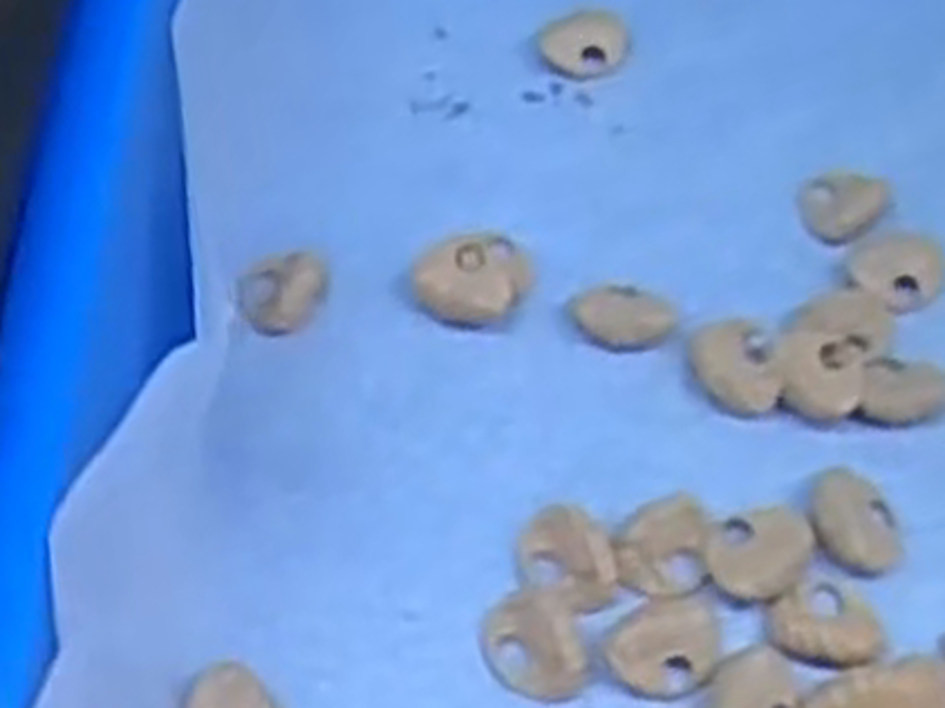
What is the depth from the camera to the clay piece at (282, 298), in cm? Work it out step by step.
Edges: (235, 293), (327, 293)
Physical size across the view ≈ 2.1 cm
Apparent size = 327 - 235 = 92 px
Focal length ≈ 1650 px
Distance from the camera = focal length · physical size / apparent size = 1650 · 2.1 / 92 = 37.7 cm
